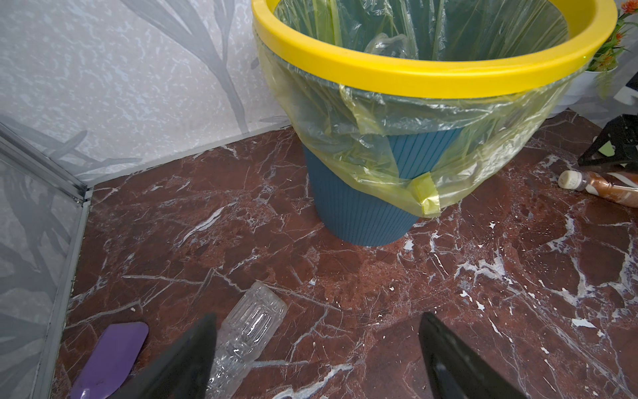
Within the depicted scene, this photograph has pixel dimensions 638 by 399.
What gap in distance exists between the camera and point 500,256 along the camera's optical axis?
0.365 metres

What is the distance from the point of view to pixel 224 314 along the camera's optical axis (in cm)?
33.4

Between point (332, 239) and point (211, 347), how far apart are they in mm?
308

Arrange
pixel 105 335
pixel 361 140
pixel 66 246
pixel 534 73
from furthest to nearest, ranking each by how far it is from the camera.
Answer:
pixel 66 246, pixel 105 335, pixel 361 140, pixel 534 73

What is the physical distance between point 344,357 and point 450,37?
41.6 centimetres

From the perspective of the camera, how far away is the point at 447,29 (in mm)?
283

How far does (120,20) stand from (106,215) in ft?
1.059

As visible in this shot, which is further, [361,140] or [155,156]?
[155,156]

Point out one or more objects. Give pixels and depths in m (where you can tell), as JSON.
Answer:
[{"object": "purple scoop", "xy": [110, 355], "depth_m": 0.297}, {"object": "clear bottle", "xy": [252, 324]}]

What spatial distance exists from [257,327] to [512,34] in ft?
1.340

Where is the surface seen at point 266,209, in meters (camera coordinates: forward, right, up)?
(0.429, -0.097, -0.021)

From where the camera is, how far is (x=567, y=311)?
31.9 centimetres

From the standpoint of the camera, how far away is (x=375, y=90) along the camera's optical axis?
0.420ft

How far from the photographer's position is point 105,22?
344 mm

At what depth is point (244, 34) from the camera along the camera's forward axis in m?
0.426

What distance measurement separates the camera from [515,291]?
33.5 cm

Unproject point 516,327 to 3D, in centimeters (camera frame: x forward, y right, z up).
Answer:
(31.0, 27.8, -16.9)

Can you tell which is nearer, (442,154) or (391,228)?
(442,154)
